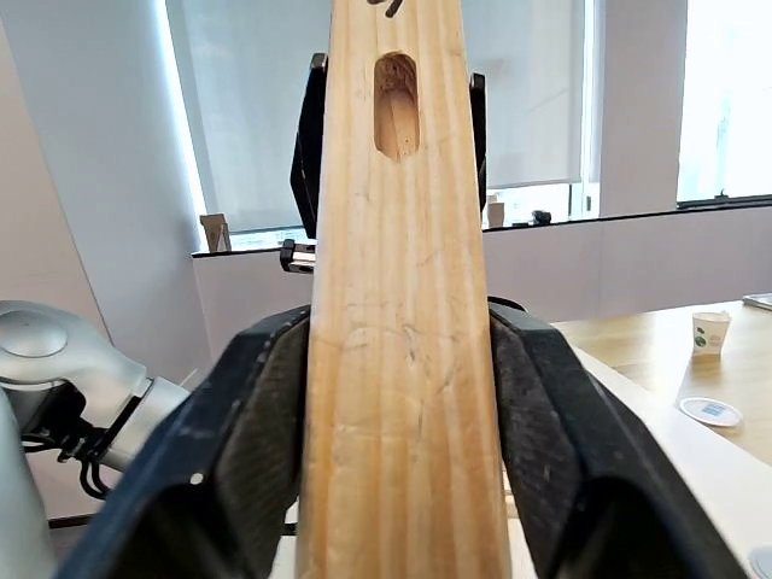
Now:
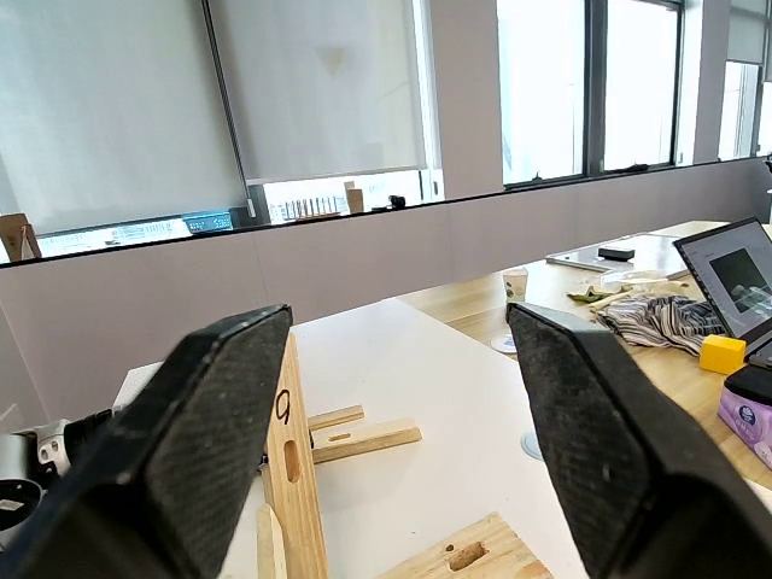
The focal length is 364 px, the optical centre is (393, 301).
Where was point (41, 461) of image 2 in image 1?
hidden
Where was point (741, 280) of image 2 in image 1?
out of view
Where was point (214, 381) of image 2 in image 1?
on the gripper
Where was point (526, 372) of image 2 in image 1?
on the gripper
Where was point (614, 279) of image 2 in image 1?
out of view
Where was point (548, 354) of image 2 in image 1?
on the gripper
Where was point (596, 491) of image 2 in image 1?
on the gripper
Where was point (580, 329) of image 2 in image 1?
on the gripper
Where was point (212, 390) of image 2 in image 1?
on the gripper
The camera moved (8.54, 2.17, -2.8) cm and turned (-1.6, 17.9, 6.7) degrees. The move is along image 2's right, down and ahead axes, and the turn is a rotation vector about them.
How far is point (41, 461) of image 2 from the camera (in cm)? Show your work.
Match in image 1: hidden, so can't triangulate
Estimated depth ≈ 32.6 cm
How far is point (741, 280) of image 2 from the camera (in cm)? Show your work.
Match in image 1: out of view, so can't triangulate
Estimated depth ≈ 71.0 cm
